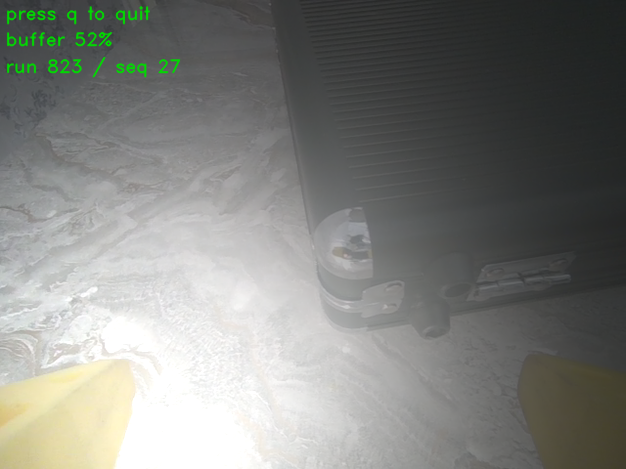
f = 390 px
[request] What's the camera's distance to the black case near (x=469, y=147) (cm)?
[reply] roughly 12.5 cm
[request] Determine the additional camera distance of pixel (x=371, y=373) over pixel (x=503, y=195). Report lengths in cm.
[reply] roughly 3.6 cm
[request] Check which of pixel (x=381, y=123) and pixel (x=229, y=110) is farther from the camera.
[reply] pixel (x=229, y=110)
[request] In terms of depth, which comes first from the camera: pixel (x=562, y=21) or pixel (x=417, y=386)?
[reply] pixel (x=417, y=386)
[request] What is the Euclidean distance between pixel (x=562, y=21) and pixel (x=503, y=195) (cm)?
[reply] roughly 11.6 cm
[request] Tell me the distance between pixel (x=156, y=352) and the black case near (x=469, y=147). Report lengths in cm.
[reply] roughly 14.4 cm
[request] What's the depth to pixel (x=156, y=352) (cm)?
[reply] roughly 15.8 cm
